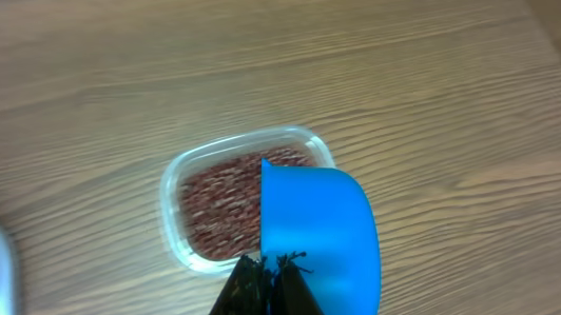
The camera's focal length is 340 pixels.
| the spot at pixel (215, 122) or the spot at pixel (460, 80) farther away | the spot at pixel (460, 80) |
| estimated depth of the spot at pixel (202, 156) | 0.312 m |
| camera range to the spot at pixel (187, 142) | 0.381 m |
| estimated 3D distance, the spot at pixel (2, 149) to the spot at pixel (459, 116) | 0.532 m |
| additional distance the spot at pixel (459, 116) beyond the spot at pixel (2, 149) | 0.088 m |
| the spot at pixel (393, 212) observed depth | 0.389 m |
